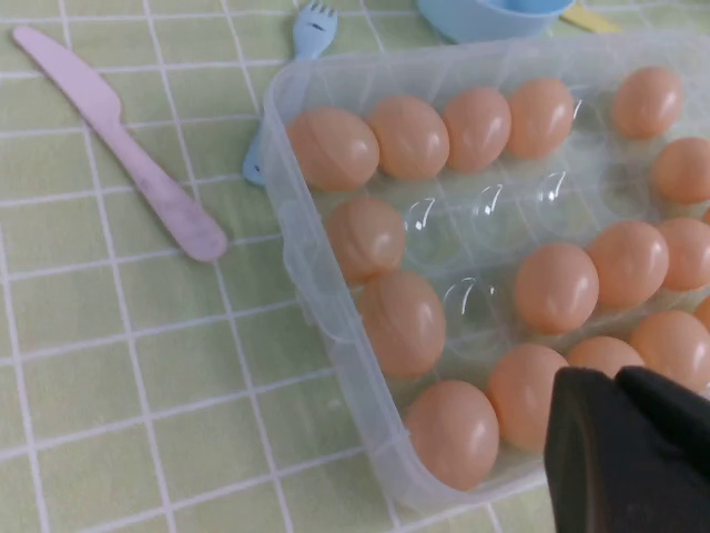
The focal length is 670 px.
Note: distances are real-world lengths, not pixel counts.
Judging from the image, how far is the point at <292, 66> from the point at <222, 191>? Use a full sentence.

The estimated distance from the point at <222, 191> to the point at <292, 66> is 0.076 m.

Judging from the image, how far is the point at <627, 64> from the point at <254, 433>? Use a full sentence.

The estimated distance from the point at <254, 433> to the point at <627, 64> is 0.335 m.

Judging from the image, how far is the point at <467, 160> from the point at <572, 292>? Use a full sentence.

The estimated distance from the point at <572, 292> to the point at <467, 160> is 0.102 m.

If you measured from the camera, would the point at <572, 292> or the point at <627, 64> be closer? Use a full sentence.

Looking at the point at <572, 292> and the point at <627, 64>, the camera sits closer to the point at <572, 292>.

